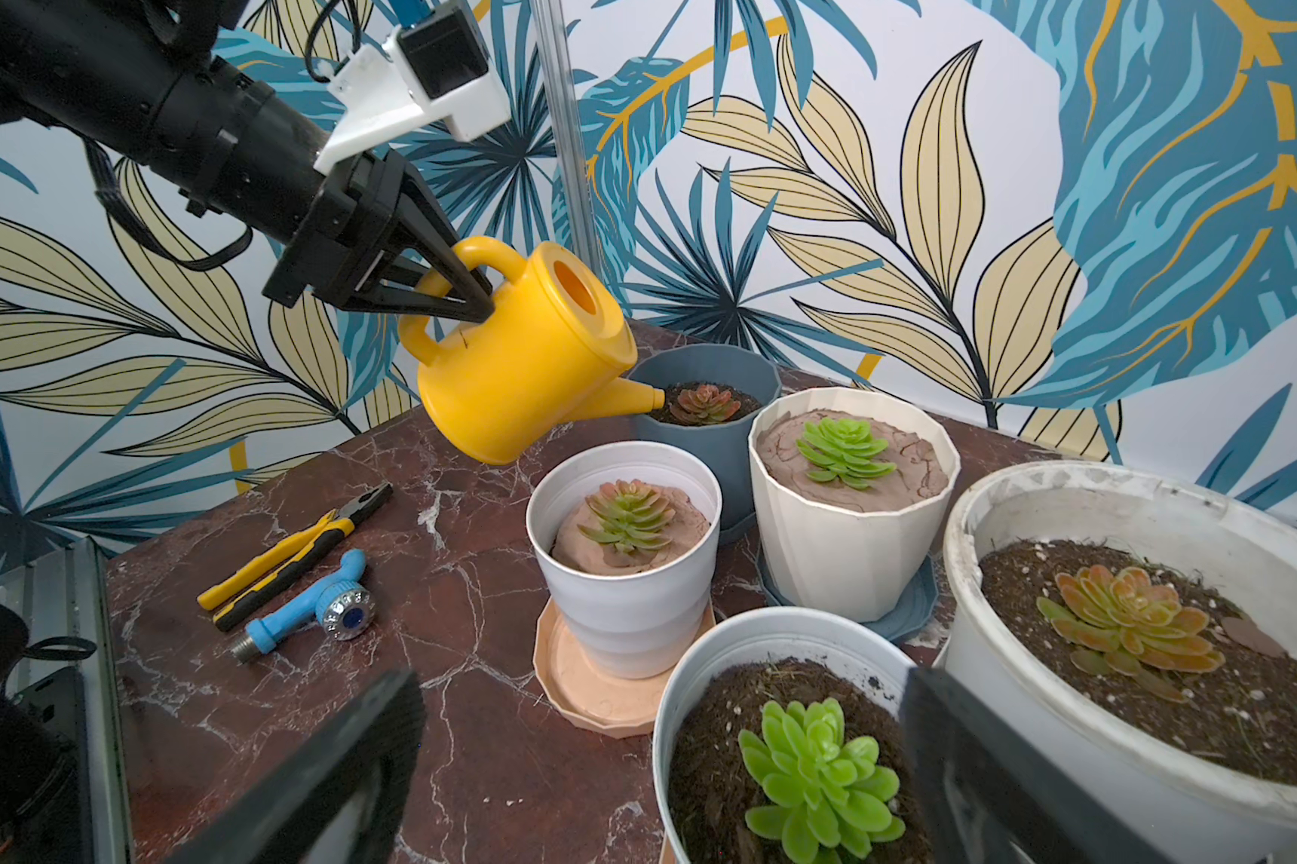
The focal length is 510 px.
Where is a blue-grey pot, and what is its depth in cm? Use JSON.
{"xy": [731, 436], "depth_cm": 39.0}
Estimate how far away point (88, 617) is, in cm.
46.3
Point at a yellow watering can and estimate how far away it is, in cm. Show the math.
Pixel: (527, 367)
Edge pixels: (418, 377), (616, 303)
Span in pixels = √((616 - 418)² + (377 - 303)²) = 211 px
Real span ≈ 14.0 cm
Depth = focal length · real span / span in pixels = 510 · 14.0 / 211 = 33.8 cm
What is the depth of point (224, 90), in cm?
21.7
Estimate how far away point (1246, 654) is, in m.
0.237
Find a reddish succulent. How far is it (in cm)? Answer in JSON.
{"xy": [704, 402], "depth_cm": 44.7}
